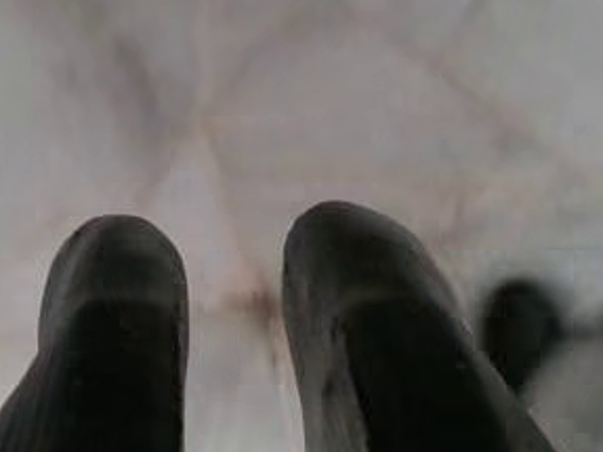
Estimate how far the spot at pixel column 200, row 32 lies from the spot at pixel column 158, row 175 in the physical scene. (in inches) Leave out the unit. 4.7
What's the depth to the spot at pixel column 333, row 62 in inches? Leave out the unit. 26.0
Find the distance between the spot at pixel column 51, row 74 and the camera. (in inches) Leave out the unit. 26.3
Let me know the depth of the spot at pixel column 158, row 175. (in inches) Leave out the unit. 26.2
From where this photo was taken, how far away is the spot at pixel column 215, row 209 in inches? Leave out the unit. 26.2
